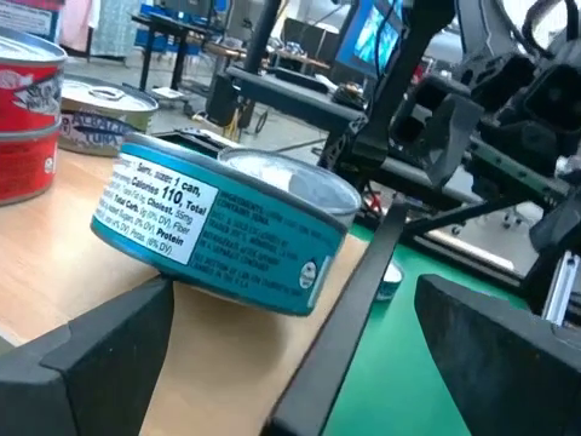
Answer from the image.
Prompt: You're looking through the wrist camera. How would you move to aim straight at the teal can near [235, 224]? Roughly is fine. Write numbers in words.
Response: Two centimetres left; two centimetres up

